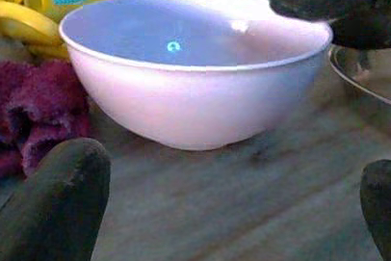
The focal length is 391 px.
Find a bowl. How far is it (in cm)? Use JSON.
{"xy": [188, 76], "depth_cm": 16.6}
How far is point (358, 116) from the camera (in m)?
0.240
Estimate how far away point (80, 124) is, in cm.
20.5
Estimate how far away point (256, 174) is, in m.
0.187
